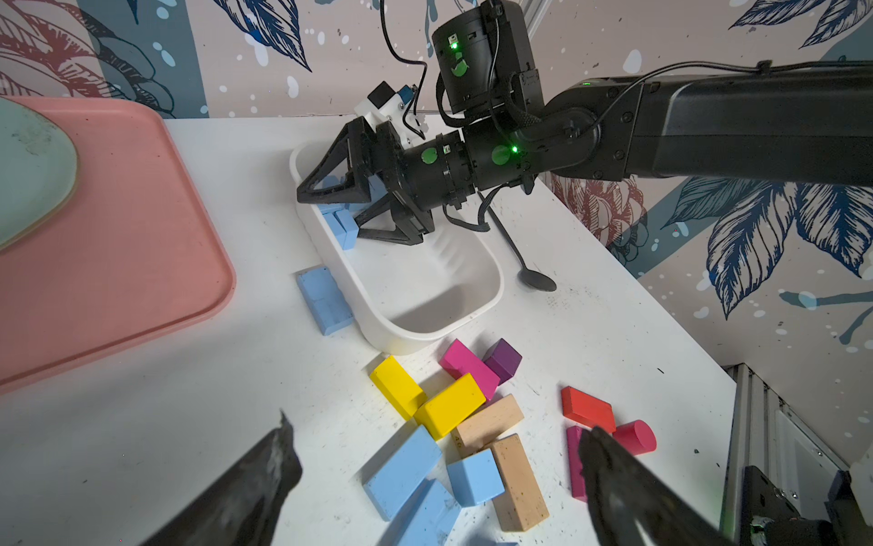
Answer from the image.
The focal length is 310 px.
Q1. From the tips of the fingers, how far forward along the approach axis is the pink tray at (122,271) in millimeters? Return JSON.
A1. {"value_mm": 156}

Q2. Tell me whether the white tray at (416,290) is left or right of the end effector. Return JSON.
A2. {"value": "left"}

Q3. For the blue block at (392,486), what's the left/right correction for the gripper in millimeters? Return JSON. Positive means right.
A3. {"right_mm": -31}

